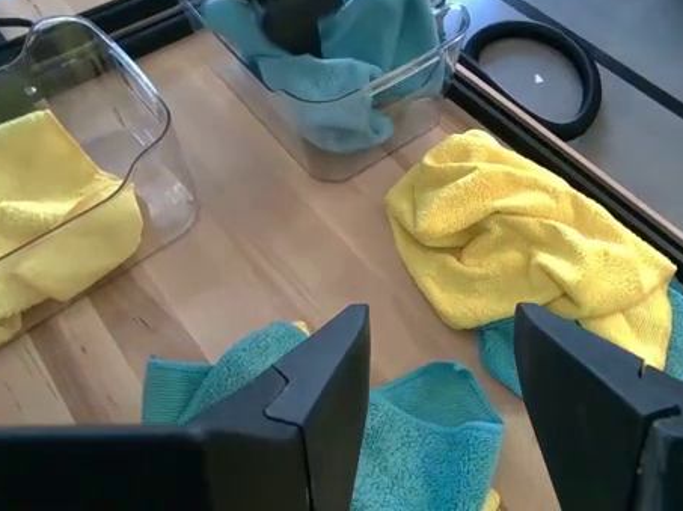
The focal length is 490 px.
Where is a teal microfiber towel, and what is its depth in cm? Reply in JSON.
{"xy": [382, 30], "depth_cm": 35.8}
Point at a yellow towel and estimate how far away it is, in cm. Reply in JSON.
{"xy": [505, 238], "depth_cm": 36.5}
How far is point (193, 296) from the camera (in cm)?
37.3
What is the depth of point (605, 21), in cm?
198.0
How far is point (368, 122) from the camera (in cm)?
39.4
